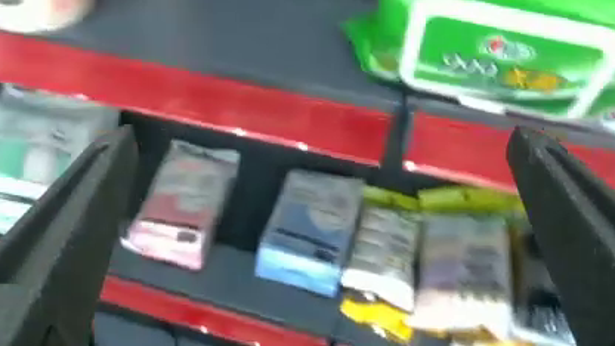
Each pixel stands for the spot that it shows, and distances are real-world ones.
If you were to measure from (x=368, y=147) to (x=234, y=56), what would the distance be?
0.402 feet

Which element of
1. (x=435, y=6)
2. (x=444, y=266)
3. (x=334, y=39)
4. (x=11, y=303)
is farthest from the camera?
(x=444, y=266)

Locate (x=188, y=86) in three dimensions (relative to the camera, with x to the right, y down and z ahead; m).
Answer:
(-0.090, -0.065, 0.361)

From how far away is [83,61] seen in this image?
37.1cm

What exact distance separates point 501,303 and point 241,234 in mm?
373

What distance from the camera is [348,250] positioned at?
0.717 meters

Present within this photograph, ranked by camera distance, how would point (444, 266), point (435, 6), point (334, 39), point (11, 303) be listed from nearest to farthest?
1. point (11, 303)
2. point (435, 6)
3. point (334, 39)
4. point (444, 266)

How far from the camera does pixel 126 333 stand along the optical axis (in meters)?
1.007

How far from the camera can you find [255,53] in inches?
14.65

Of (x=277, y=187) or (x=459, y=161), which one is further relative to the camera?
(x=277, y=187)

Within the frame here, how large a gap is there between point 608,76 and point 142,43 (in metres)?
0.316

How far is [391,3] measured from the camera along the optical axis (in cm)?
29.5

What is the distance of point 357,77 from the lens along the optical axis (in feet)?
1.190

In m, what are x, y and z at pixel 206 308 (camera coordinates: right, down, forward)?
(-0.143, 0.189, 0.682)

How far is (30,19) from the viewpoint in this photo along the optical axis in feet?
1.195

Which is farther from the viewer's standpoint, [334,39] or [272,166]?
[272,166]

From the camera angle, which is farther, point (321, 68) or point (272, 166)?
point (272, 166)

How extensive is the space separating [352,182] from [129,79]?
474 millimetres

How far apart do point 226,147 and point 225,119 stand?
463 mm

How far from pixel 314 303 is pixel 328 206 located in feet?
0.472

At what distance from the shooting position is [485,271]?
0.664 m

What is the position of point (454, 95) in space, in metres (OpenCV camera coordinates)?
(0.098, -0.052, 0.332)

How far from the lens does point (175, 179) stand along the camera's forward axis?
76.4 centimetres
